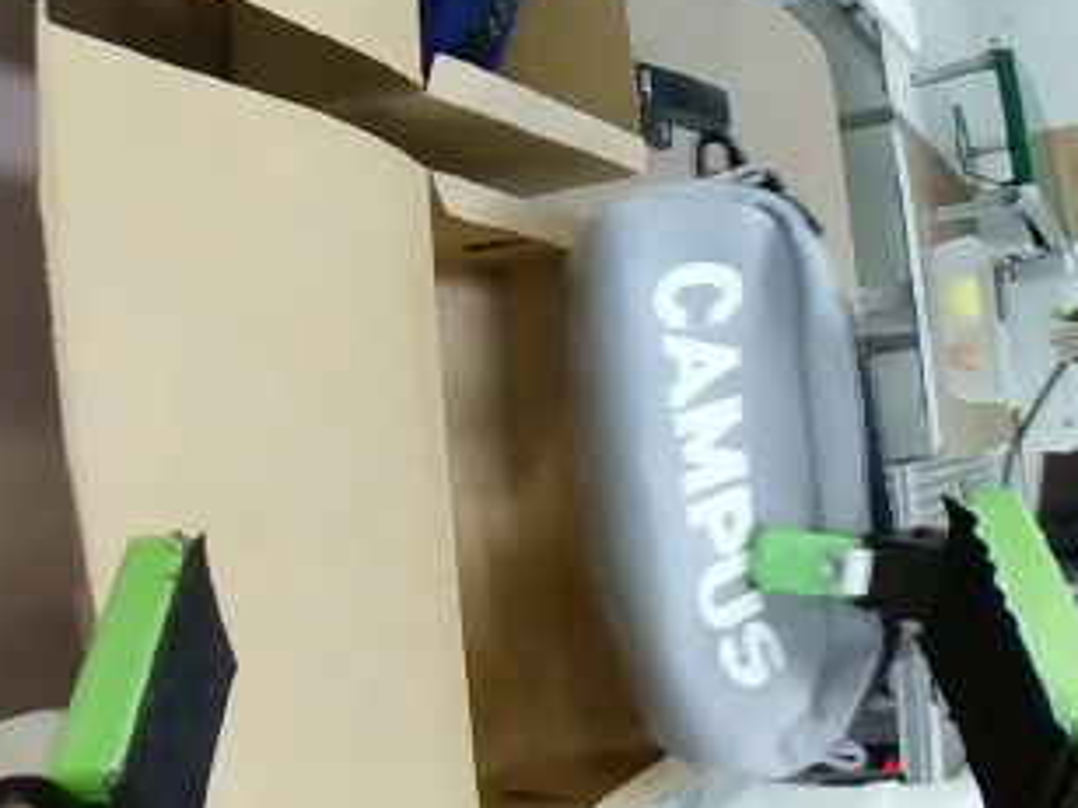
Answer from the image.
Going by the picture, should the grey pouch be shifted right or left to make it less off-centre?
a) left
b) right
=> a
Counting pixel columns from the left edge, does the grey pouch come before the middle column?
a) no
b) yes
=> a
